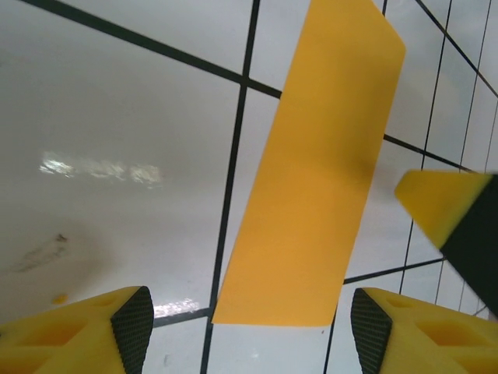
**Question:** how far do the fingers have to go forward to get to the paper at column 311, row 179
Answer in centimetres. Round it. Answer in JSON.
**Answer:** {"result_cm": 8}

**Question:** How much left-right adjustment before the fingers are lined up with the paper at column 311, row 179? Answer in centimetres. Round it. Answer in JSON. Count right as positive.
**Answer:** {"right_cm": 3}

